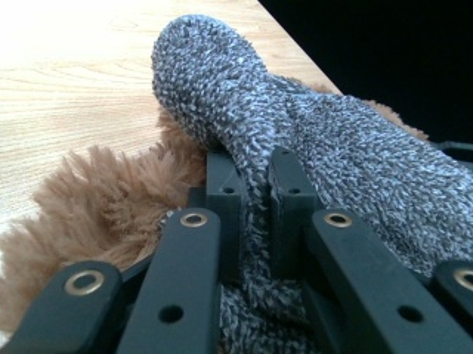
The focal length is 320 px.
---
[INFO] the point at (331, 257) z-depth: 6.5 cm
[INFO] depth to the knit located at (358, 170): 11.1 cm
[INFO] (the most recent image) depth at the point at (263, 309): 8.9 cm
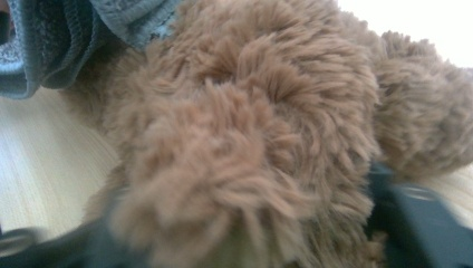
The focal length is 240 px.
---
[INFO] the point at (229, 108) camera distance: 7.2 cm
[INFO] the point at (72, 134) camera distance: 22.1 cm
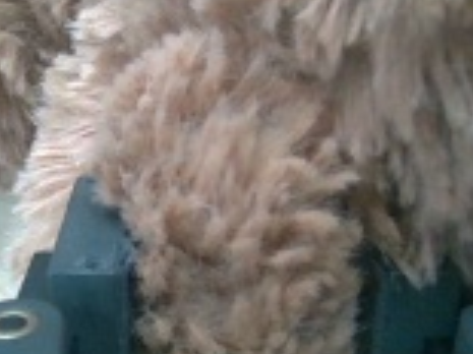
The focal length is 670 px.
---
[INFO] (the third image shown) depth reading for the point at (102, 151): 8.4 cm
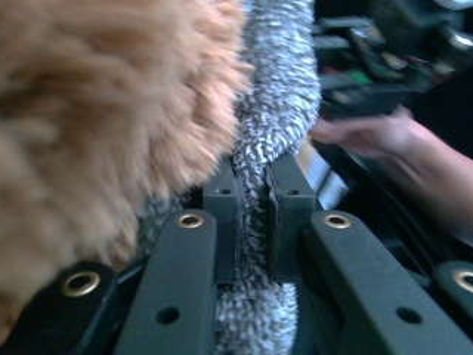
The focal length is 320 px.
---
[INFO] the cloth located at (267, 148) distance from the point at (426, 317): 6.3 cm
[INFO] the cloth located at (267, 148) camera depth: 10.2 cm
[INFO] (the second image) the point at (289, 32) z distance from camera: 7.8 cm
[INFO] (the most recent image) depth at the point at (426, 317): 5.1 cm
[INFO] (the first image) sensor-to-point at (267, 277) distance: 9.1 cm
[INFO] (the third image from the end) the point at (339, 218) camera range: 7.2 cm
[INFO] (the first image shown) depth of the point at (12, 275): 12.7 cm
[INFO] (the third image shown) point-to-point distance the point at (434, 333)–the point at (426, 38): 3.4 cm
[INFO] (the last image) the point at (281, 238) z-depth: 8.5 cm
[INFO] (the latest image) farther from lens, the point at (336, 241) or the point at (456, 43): the point at (456, 43)
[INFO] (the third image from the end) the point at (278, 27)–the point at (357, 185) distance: 5.6 cm
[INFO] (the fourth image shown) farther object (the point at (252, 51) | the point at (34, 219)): the point at (252, 51)
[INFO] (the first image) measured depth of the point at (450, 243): 9.6 cm
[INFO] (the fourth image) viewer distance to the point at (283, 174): 9.3 cm
